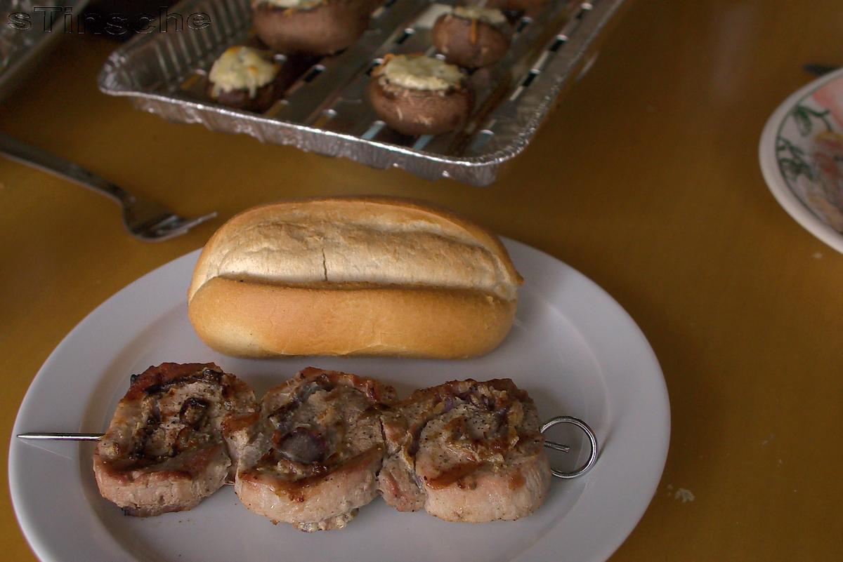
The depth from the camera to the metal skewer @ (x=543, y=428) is 0.461 meters.
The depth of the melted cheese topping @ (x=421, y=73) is 0.620 meters.
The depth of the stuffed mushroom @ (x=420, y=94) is 0.608 meters.
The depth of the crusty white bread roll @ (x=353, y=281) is 0.501 meters.
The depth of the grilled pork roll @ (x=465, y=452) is 0.445 meters.
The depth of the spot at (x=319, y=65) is 0.688 meters.
